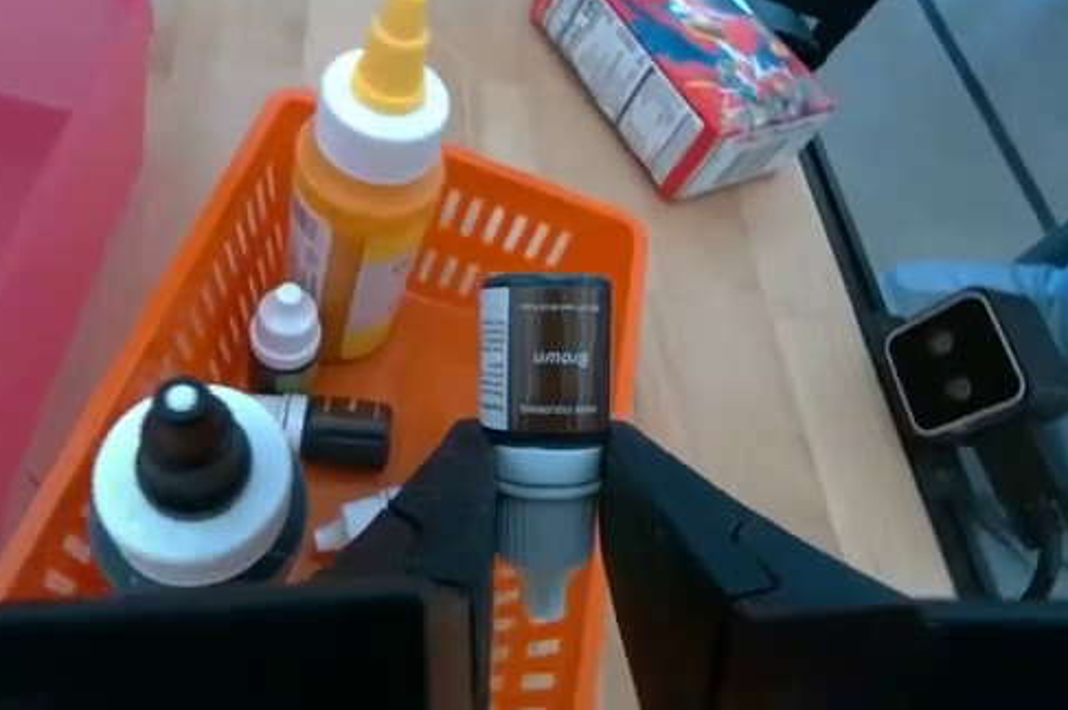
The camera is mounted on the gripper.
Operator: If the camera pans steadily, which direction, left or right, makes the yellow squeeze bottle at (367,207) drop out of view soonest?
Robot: right
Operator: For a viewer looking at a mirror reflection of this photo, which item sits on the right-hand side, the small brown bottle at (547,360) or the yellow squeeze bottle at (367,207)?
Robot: the yellow squeeze bottle
